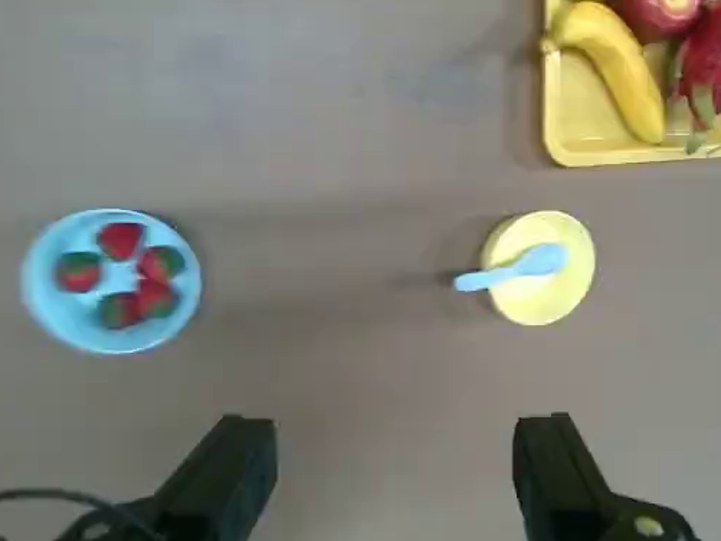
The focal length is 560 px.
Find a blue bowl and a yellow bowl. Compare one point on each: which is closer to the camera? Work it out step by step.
Blue bowl: at (110, 279), depth ≈ 46.4 cm
Yellow bowl: at (551, 302), depth ≈ 58.2 cm
Compare the depths: 46.4 < 58.2
Closer: blue bowl
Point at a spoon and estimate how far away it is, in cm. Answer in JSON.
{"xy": [510, 271], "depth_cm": 54.7}
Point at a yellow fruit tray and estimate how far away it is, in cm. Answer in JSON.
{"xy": [574, 138], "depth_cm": 58.9}
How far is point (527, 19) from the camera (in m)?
0.55
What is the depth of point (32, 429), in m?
0.48
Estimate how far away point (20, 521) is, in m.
0.49
